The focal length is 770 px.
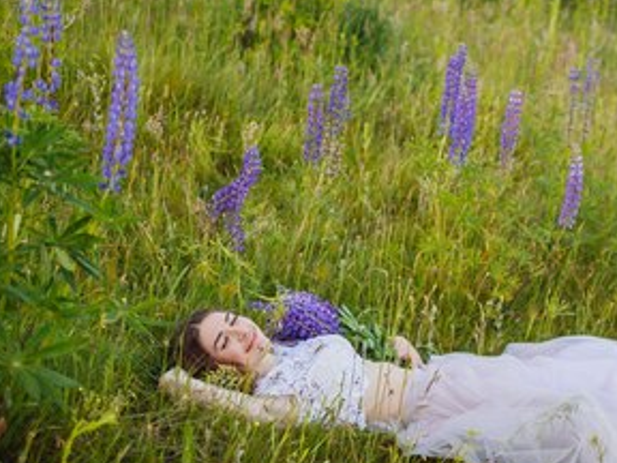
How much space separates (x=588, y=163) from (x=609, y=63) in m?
2.10

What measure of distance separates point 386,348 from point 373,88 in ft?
5.69

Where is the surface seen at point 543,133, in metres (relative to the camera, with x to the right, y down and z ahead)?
(1.16, -0.48, 3.69)

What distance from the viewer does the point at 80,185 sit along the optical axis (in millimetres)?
1709

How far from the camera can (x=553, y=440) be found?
89.6 inches

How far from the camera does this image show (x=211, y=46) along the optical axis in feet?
13.7

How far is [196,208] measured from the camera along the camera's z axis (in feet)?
9.40

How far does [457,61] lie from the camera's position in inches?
133

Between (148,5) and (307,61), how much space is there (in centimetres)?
87

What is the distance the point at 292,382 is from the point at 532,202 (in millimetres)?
1511

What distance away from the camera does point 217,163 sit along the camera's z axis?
3459 millimetres

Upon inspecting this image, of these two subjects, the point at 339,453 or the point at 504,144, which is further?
the point at 504,144

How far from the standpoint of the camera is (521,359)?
9.11ft

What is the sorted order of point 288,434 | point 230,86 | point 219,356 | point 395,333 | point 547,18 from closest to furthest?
point 288,434, point 219,356, point 395,333, point 230,86, point 547,18

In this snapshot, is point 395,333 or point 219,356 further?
point 395,333

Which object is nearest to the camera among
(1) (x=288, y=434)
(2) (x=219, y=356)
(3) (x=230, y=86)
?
(1) (x=288, y=434)

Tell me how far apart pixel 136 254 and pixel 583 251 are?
1899 millimetres

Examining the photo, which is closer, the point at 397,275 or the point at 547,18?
the point at 397,275

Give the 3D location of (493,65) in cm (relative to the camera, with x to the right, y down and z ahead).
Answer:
(116, -104, 471)

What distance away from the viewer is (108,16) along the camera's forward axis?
4088 mm

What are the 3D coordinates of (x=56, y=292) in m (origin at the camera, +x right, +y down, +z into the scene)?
(-0.56, 0.13, 1.85)

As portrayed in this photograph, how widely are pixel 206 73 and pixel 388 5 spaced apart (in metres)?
1.78

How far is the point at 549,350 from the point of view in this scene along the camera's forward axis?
281cm
